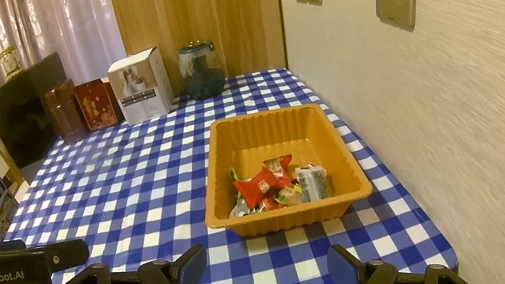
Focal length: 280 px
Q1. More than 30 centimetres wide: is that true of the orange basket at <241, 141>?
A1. no

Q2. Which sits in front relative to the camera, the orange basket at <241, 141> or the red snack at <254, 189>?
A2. The red snack sits closer.

